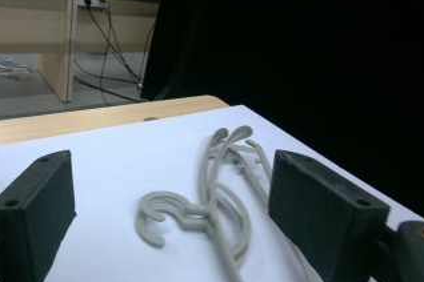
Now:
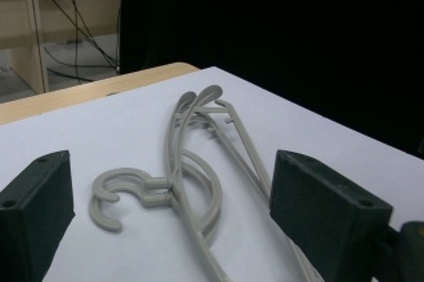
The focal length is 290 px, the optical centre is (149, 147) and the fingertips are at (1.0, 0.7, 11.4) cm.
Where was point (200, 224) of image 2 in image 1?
[231, 251]
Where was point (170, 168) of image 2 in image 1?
[205, 197]
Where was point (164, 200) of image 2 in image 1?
[200, 225]
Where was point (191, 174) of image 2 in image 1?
[223, 206]
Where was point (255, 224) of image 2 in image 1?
[277, 258]
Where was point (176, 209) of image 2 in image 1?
[210, 235]
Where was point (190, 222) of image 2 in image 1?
[223, 246]
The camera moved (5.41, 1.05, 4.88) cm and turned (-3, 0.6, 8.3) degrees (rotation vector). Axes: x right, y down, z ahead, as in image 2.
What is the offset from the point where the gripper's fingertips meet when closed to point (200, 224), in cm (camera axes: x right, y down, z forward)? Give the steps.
In image 1: (231, 251)
Lens distortion: small
With the camera's turn undone = (231, 251) rotated by (3, -0.6, -8.3) degrees = (239, 222)
Disparity in x = 239 − 200 = 39 px
Pixels from centre = 239 − 149 = 90 px
Depth = (focal length × move right − pixels from centre × move ahead) / disparity = (290 × 5.41 − 90 × 4.88) / 39 = (1568.9 − 439.2) / 39 = 1129.7 / 39 = 29.0 cm
Right of the camera = (x − centre x) × depth / focal length = (200 − 149) × 29.0 / 290 = 5.1 cm
Down from the camera = (y − centre y) × depth / focal length = (224 − 147) × 29.0 / 290 = 7.7 cm
From the fingertips = (right, down, depth) − fingertips = (5.1, 7.7, 29.0) − (1.0, 0.7, 11.4) = (4.1, 7.0, 17.6) cm
Would closing now pinch that exact spot? no
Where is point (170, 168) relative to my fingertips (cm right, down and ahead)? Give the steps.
In image 1: (205, 197)
Lens distortion: small
With the camera's turn undone = (205, 197) rotated by (3, -0.6, -8.3) degrees = (207, 173)
Disparity in x = 207 − 170 = 37 px
Pixels from centre = 207 − 149 = 58 px
Depth = (focal length × move right − pixels from centre × move ahead) / disparity = (290 × 5.41 − 58 × 4.88) / 37 = (1568.9 − 283.04) / 37 = 1285.86 / 37 = 34.8 cm
Right of the camera = (x − centre x) × depth / focal length = (170 − 149) × 34.8 / 290 = 2.5 cm
Down from the camera = (y − centre y) × depth / focal length = (168 − 147) × 34.8 / 290 = 2.5 cm
From the fingertips = (right, down, depth) − fingertips = (2.5, 2.5, 34.8) − (1.0, 0.7, 11.4) = (1.5, 1.8, 23.4) cm
Would closing now pinch that exact spot? no
